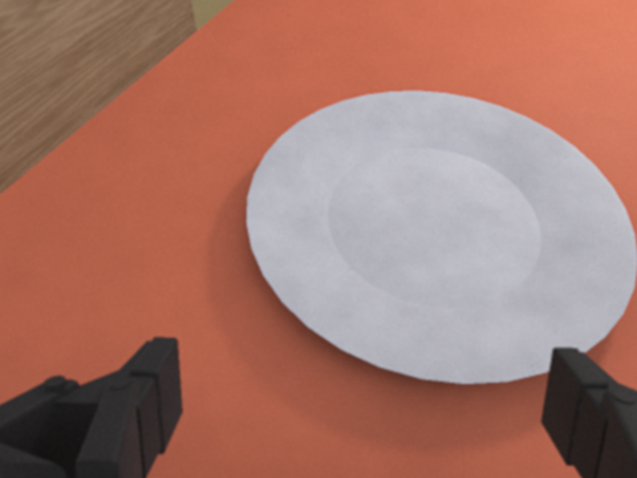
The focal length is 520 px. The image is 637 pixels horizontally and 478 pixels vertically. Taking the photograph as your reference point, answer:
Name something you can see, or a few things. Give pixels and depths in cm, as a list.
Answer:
- plate [441,237]: 31.2 cm

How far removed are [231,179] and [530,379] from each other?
0.21 meters

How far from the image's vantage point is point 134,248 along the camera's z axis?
1.012 ft

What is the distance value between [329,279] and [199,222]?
0.09 metres

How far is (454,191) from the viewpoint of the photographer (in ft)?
1.10

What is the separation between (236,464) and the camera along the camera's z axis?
0.766ft

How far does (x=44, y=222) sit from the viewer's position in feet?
1.05

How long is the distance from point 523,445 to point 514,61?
32.5cm

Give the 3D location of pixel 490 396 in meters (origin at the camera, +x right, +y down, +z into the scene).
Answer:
(0.084, 0.076, 0.254)

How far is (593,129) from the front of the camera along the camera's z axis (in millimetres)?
384

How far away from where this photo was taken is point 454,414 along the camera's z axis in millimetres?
248

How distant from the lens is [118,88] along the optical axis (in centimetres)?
76.2

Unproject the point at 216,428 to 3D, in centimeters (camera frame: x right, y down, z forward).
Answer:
(-4.7, 8.7, 24.3)

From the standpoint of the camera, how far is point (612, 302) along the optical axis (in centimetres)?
27.0
